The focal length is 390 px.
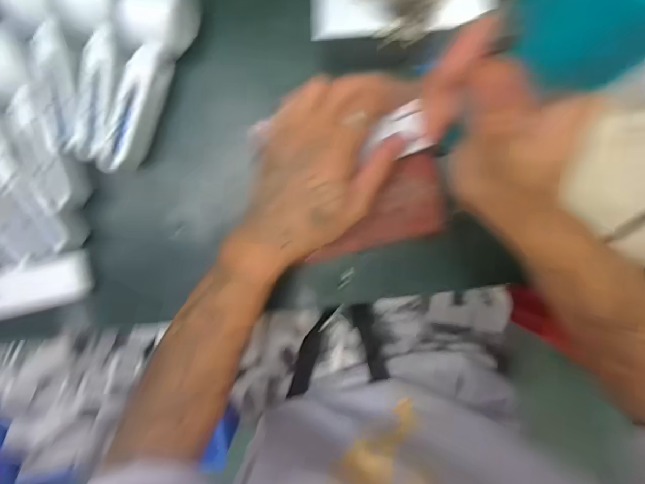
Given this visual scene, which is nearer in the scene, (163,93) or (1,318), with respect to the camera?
(163,93)

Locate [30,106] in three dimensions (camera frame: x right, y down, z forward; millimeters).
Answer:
(-261, -121, 325)

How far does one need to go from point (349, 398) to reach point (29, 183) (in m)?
0.396

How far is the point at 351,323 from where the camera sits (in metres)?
0.542

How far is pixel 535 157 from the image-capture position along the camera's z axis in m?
0.194

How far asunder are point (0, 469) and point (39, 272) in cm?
78.2

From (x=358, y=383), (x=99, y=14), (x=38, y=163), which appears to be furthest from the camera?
(x=358, y=383)

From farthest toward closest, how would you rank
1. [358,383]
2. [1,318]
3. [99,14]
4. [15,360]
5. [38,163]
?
1. [15,360]
2. [358,383]
3. [1,318]
4. [38,163]
5. [99,14]

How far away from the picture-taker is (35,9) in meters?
0.303

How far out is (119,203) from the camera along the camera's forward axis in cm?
37.0

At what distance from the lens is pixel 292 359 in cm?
53.0

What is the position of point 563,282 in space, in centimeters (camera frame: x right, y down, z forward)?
(15.4, 2.5, 25.9)

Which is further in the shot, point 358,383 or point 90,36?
point 358,383

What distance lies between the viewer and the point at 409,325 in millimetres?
544

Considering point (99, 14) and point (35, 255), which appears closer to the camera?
point (99, 14)

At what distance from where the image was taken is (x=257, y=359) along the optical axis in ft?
1.859

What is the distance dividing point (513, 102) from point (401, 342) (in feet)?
1.351

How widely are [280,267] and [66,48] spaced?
0.266 m

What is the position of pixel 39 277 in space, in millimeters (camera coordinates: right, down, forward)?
(-272, 33, 365)

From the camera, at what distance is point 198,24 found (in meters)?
0.338

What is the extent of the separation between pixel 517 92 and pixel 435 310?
422 mm

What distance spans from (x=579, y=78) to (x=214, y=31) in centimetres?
32.1

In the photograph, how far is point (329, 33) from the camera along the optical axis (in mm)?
274
